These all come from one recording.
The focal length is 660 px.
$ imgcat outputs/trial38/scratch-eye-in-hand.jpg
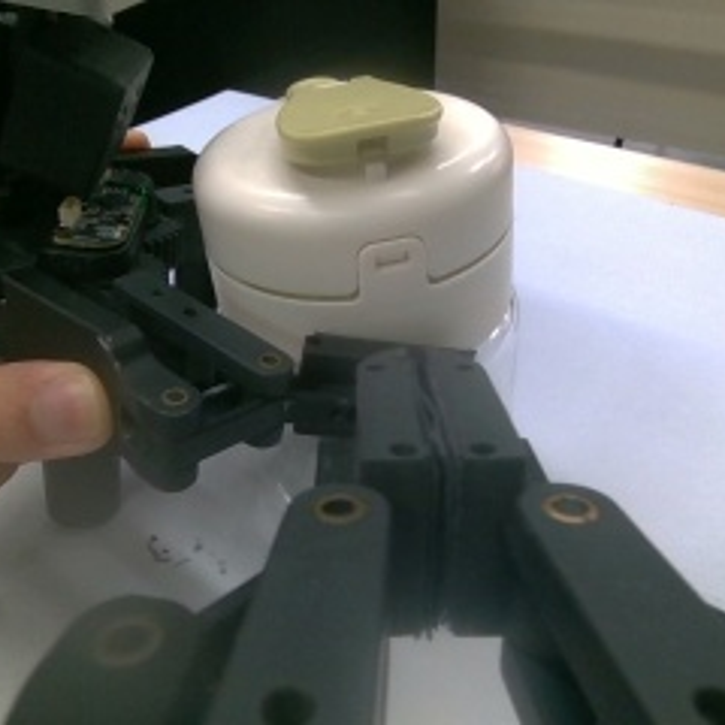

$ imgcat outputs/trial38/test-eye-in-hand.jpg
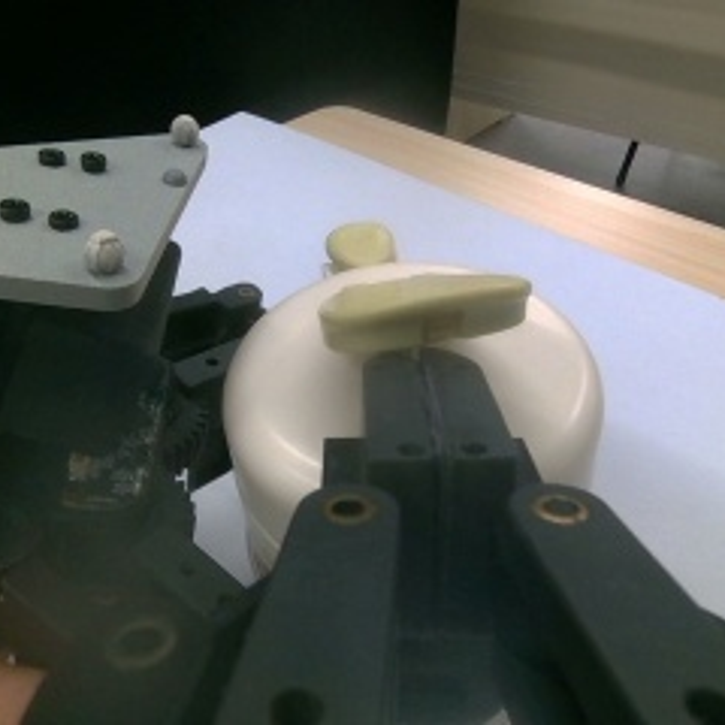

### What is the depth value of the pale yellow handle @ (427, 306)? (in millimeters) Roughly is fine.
About 98 millimetres

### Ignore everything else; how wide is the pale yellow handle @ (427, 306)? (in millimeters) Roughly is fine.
About 10 millimetres

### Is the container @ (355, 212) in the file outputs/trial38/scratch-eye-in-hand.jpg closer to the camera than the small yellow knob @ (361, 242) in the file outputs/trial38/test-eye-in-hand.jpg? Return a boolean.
True

